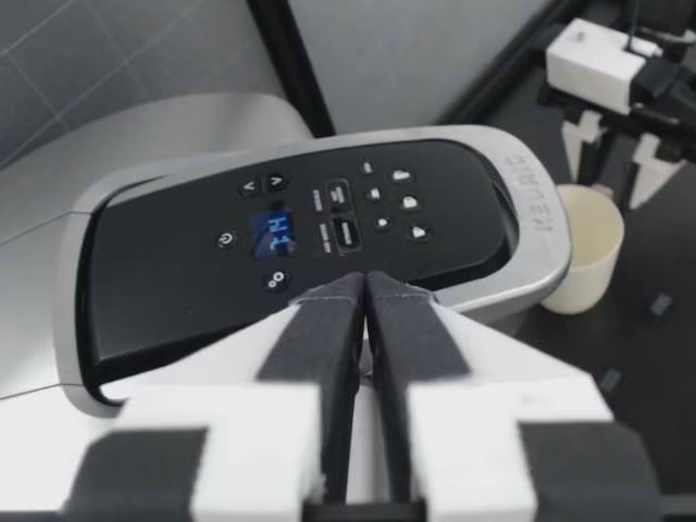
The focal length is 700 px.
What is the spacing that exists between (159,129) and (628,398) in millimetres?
383

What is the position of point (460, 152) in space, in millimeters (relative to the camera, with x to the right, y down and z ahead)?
(40, -45, 302)

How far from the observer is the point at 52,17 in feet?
1.205

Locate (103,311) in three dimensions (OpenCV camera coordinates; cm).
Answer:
(-10.7, 2.2, 27.9)

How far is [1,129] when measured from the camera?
1.228ft

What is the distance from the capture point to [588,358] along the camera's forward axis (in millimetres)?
541

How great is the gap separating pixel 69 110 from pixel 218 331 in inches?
8.29

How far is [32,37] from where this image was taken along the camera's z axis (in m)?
0.364

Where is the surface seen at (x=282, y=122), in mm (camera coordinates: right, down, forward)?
(-44, -69, 353)

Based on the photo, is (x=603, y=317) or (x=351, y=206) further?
(x=603, y=317)

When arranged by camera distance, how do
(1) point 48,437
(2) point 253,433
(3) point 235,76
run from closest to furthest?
(2) point 253,433 < (1) point 48,437 < (3) point 235,76

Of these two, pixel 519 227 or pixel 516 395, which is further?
pixel 519 227

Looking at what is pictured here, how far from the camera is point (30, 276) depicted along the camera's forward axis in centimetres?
29.9

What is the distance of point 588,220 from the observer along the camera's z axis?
1.698 feet

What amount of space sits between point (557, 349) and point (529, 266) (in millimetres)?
300

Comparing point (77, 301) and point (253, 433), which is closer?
point (253, 433)

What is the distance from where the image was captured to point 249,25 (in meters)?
0.459

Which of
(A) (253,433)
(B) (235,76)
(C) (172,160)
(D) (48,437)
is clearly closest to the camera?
(A) (253,433)

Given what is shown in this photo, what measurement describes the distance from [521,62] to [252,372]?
26.48 inches

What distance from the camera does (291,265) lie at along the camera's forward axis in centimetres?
27.2

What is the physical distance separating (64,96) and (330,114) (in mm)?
217

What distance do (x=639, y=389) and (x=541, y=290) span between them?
0.973 ft

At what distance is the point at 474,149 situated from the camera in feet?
1.007
